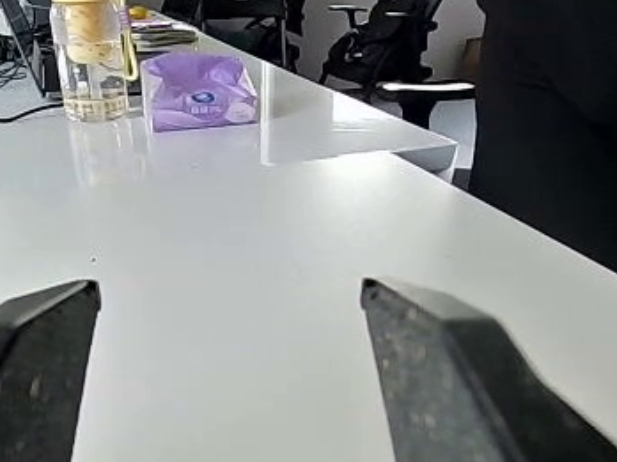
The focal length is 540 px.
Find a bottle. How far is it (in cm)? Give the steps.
Location: (84, 27)
Endpoints: (51, 31), (125, 20)
Size in pixels = √((125 − 51)² + (31 − 20)²) = 75 px
True size ≈ 8.1 cm
Distance = focal length × true size / size in pixels = 540 × 8.1 / 75 = 58.3 cm
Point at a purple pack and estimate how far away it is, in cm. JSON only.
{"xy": [199, 91], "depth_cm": 58.5}
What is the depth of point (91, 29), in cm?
58.2
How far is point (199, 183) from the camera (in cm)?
45.2
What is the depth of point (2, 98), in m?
0.73
